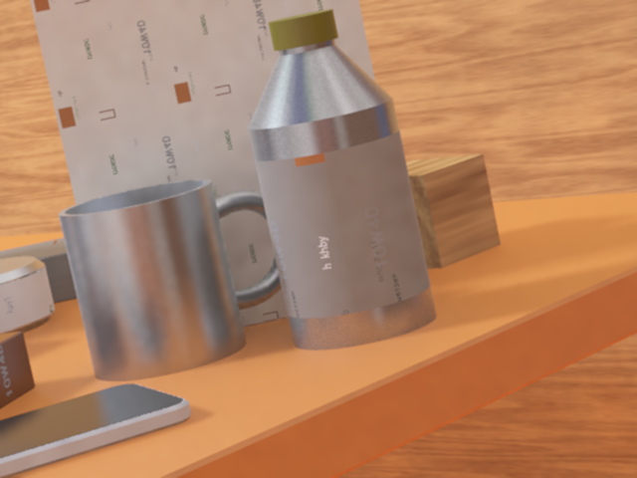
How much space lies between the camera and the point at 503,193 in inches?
59.38

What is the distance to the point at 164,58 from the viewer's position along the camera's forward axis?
1008 mm

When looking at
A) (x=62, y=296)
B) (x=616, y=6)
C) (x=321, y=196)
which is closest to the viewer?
(x=321, y=196)

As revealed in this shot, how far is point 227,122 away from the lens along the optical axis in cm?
101.5

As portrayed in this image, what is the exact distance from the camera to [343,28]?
1015mm

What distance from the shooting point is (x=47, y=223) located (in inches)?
74.24

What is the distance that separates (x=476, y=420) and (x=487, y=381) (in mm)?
692

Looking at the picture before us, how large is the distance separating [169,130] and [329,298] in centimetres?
14.0

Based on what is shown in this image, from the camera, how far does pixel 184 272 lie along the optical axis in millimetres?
949

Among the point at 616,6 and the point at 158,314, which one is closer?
the point at 158,314

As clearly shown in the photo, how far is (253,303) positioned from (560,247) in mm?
174

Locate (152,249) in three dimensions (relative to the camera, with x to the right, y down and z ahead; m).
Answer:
(-0.075, 0.005, 0.943)

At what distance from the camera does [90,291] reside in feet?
3.141

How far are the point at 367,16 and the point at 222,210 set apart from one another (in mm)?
595

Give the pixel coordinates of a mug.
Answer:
[159,278]

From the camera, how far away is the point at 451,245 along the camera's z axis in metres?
1.086

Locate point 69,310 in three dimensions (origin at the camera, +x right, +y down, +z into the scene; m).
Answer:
(-0.143, 0.041, 1.197)

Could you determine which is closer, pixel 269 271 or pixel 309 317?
pixel 309 317
